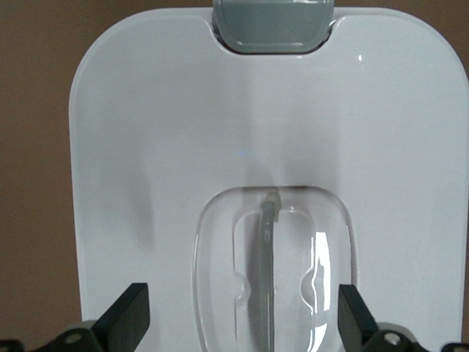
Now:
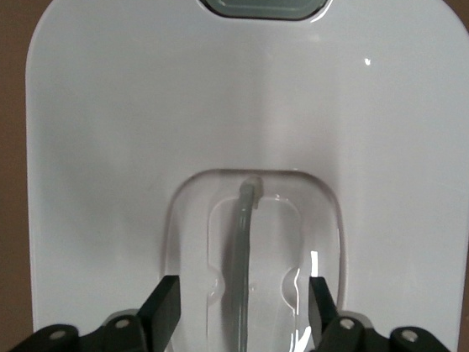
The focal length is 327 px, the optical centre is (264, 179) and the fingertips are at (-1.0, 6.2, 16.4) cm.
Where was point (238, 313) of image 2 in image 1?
[266, 315]
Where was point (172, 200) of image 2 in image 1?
[201, 215]
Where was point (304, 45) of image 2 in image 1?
[311, 76]
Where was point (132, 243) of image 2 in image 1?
[167, 254]
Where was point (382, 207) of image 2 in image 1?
[387, 212]
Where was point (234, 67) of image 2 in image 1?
[250, 98]
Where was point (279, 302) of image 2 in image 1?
[299, 302]
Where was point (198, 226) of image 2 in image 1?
[225, 238]
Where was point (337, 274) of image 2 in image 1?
[349, 275]
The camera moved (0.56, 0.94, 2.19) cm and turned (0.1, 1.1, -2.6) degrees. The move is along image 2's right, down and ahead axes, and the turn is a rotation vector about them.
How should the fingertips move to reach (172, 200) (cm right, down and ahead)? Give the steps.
Same point in image 1: (201, 215)
Lens distortion: small
With the camera's turn undone = (201, 215) rotated by (-0.1, -1.1, 2.6) degrees = (193, 213)
Parallax in x = 193 - 172 = 21 px
Pixels from centre = 193 - 264 = -71 px
Depth = (focal length × move right - pixels from centre × move ahead) / parallax = (327 × 0.56 - (-71) × 2.19) / 21 = (183.12 - (-155.49)) / 21 = 338.61 / 21 = 16.1 cm
Right of the camera = (x - centre x) × depth / focal length = (172 - 264) × 16.1 / 327 = -4.5 cm
Down from the camera = (y - centre y) × depth / focal length = (200 - 179) × 16.1 / 327 = 1.0 cm
From the fingertips = (right, down, depth) - fingertips = (-4.5, 1.0, 16.1) - (-1.0, 6.2, 16.4) = (-3.5, -5.2, -0.3) cm
Is that point where the fingertips would close? no
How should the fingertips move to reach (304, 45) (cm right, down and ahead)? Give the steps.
Same point in image 1: (311, 76)
Lens distortion: small
With the camera's turn undone = (311, 76) rotated by (-0.1, -1.1, 2.6) degrees = (309, 79)
Parallax in y = 79 - 45 = 34 px
Pixels from centre = 79 - 179 = -100 px
Depth = (focal length × move down - pixels from centre × move ahead) / parallax = (327 × 0.94 - (-100) × 2.19) / 34 = (307.38 - (-219)) / 34 = 526.38 / 34 = 15.5 cm
Right of the camera = (x - centre x) × depth / focal length = (304 - 264) × 15.5 / 327 = 1.9 cm
Down from the camera = (y - centre y) × depth / focal length = (45 - 179) × 15.5 / 327 = -6.4 cm
From the fingertips = (right, down, depth) - fingertips = (1.9, -6.4, 15.5) - (-1.0, 6.2, 16.4) = (2.9, -12.6, -0.9) cm
Is that point where the fingertips would close? no
